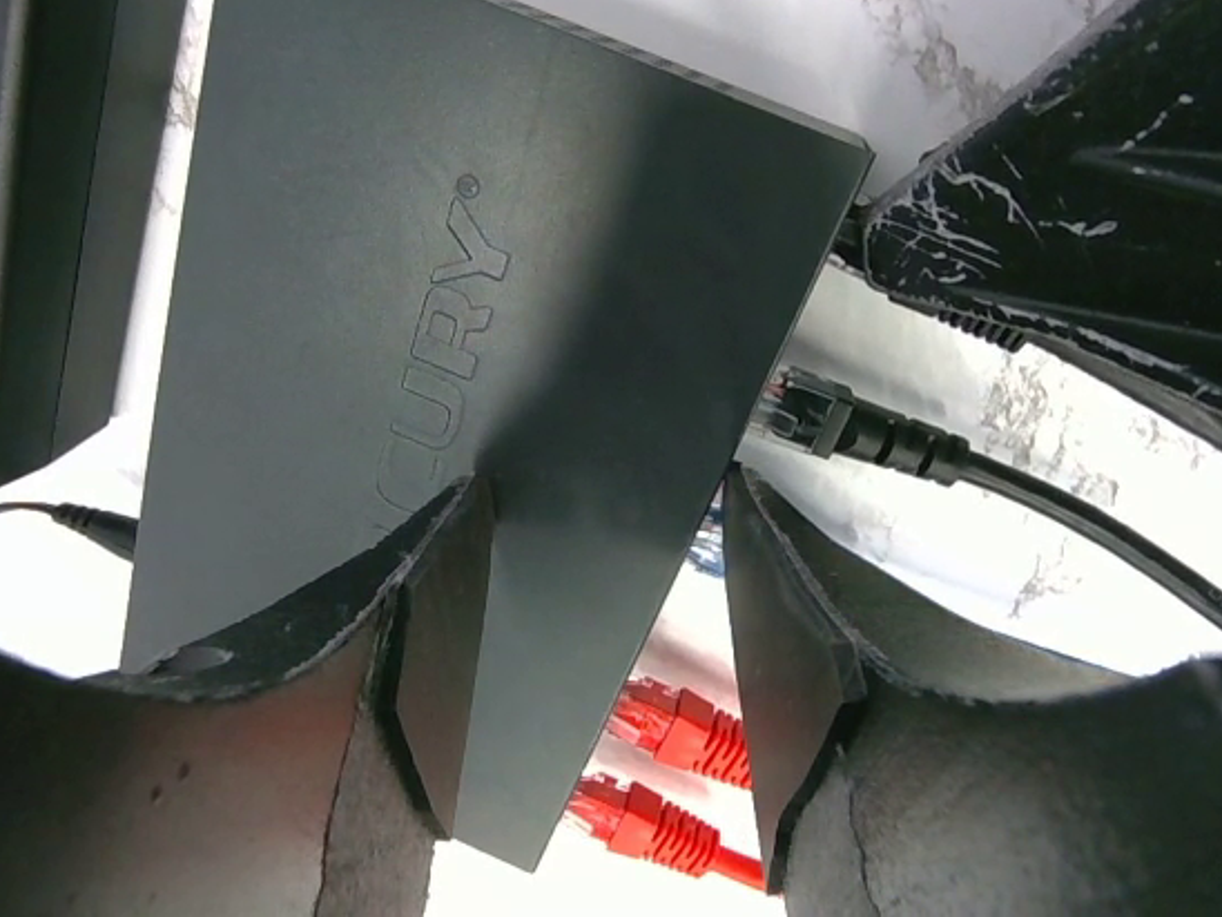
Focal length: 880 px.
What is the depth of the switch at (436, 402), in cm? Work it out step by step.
True span ≈ 9.7 cm
Edge pixels: (173, 299), (704, 507)
Apparent span = √((704 − 173)² + (507 − 299)²) = 570 px
Distance = focal length × true span / apparent span = 880 × 9.7 / 570 = 15.0 cm
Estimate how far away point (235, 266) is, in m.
0.145
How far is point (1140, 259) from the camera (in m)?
0.098
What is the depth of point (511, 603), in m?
0.157
